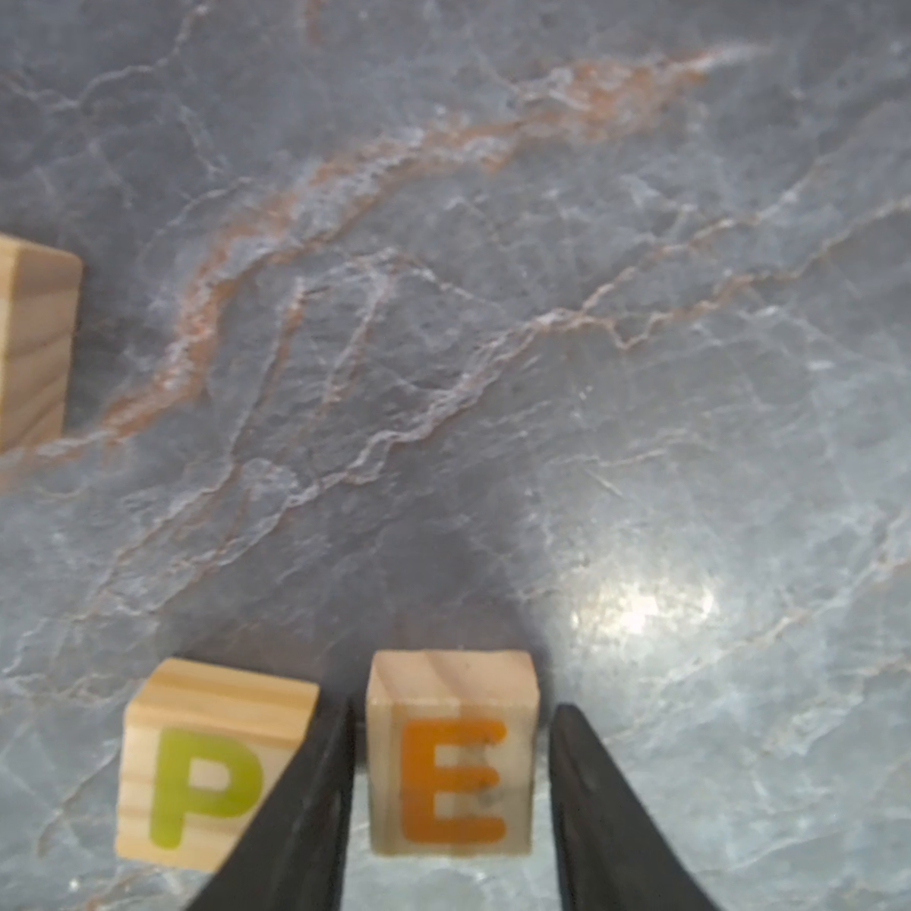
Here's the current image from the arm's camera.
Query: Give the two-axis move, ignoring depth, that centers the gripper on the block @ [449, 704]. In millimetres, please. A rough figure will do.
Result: 2 mm right, then 13 mm up
